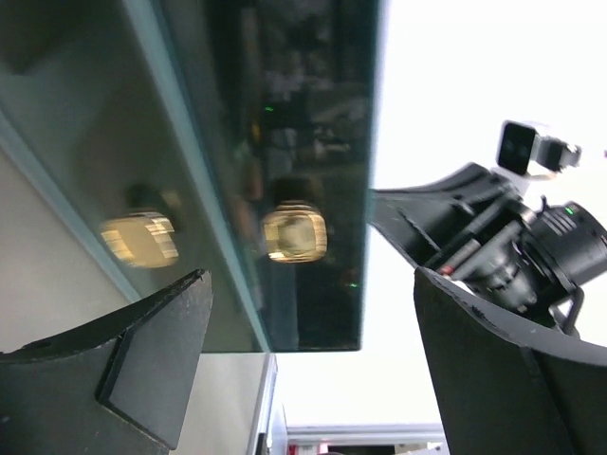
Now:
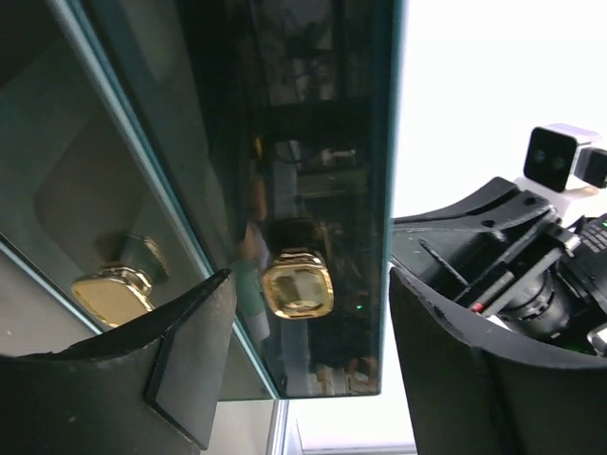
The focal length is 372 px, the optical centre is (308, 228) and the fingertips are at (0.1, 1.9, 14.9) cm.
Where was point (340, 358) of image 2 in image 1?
[325, 308]
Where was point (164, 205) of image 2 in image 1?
[184, 159]
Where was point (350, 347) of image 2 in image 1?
[335, 298]
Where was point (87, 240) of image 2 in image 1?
[113, 189]
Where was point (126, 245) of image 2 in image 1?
[144, 195]
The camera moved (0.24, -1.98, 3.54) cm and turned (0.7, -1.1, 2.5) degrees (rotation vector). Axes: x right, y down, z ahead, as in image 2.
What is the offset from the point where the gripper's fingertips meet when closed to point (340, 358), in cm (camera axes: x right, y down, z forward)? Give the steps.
Match in image 1: (325, 308)
Lens distortion: small
Without the rotation = (325, 308) rotated by (-0.7, 1.1, -2.5) degrees = (336, 312)
Shift in y = 312 - 358 = -46 px
Pixels from centre = 312 - 228 = 84 px
Depth = (focal length × move down - pixels from centre × move ahead) / shift = (372 × (-1.98) - 84 × 3.54) / (-46) = (-736.56 - 297.36) / (-46) = -1033.92 / (-46) = 22.5 cm
Right of the camera = (x - centre x) × depth / focal length = (340 - 308) × 22.5 / 372 = 1.9 cm
Down from the camera = (y - centre y) × depth / focal length = (358 - 228) × 22.5 / 372 = 7.9 cm
Offset = (right, down, depth) - fingertips = (1.9, 7.9, 22.5) - (0.1, 1.9, 14.9) = (1.8, 6.0, 7.6) cm
Would closing now pinch that exact spot? no
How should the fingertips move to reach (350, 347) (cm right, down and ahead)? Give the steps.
Match in image 1: (335, 298)
Lens distortion: small
Without the rotation = (335, 298) rotated by (-0.7, 1.1, -2.5) degrees = (345, 301)
Shift in y = 301 - 347 = -46 px
Pixels from centre = 301 - 228 = 73 px
Depth = (focal length × move down - pixels from centre × move ahead) / shift = (372 × (-1.98) - 73 × 3.54) / (-46) = (-736.56 - 258.42) / (-46) = -994.98 / (-46) = 21.6 cm
Right of the camera = (x - centre x) × depth / focal length = (350 - 308) × 21.6 / 372 = 2.4 cm
Down from the camera = (y - centre y) × depth / focal length = (347 - 228) × 21.6 / 372 = 6.9 cm
Offset = (right, down, depth) - fingertips = (2.4, 6.9, 21.6) - (0.1, 1.9, 14.9) = (2.3, 5.0, 6.7) cm
Would closing now pinch that exact spot? no
